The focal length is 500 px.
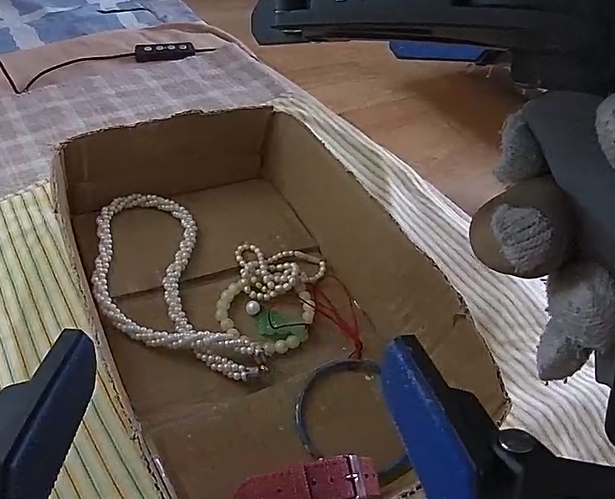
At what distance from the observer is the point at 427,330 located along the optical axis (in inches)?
10.85

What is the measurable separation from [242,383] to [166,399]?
41 millimetres

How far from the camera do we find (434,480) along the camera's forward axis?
86 mm

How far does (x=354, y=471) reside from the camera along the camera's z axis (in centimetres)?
18.3

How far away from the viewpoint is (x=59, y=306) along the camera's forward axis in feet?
0.86

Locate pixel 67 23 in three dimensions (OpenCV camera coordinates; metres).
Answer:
(-0.317, -0.305, 0.560)

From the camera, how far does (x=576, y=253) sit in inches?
4.85

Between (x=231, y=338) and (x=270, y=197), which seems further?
(x=270, y=197)

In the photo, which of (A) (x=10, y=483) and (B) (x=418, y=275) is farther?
(B) (x=418, y=275)

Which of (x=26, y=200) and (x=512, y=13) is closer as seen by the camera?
(x=512, y=13)

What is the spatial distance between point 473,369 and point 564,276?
0.440 feet

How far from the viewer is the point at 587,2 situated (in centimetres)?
7.8

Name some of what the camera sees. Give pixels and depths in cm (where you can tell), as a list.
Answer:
- small heaped pearl strand (277,267)
- open cardboard box (393,219)
- green pendant (279,323): 28.6 cm
- pink strap (312,488): 17.3 cm
- dark bangle (336,403)
- long twisted pearl necklace (144,267)

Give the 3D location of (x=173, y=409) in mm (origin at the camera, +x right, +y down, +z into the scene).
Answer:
(-66, 82, 236)

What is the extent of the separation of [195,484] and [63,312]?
12.6 cm

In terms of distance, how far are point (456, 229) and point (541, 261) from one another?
11.30 inches

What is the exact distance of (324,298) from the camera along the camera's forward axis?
1.022 ft

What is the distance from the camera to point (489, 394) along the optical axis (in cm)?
23.0
